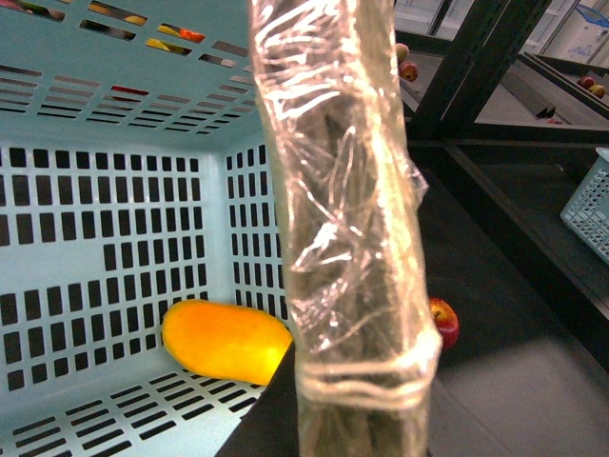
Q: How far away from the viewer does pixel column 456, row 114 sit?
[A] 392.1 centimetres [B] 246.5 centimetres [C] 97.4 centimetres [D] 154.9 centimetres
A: C
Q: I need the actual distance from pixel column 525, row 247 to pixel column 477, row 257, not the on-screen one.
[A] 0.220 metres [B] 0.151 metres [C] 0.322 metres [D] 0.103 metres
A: D
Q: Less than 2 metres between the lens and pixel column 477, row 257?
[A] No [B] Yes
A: B
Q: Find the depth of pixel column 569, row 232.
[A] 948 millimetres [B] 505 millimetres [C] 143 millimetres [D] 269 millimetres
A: A
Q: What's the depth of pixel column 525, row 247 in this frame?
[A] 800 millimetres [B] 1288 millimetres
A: A
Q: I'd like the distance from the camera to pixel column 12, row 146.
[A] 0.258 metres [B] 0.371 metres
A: A
